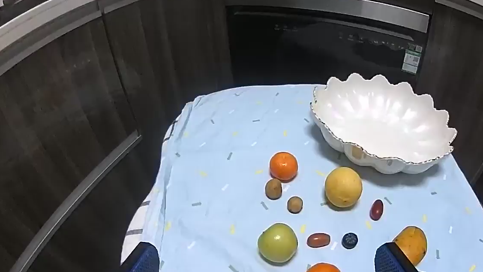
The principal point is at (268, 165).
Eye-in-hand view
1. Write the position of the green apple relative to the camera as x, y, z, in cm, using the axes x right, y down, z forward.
(1.4, 8.6, 29.3)
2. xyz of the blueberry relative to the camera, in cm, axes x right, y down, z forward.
(10.9, 9.3, 32.3)
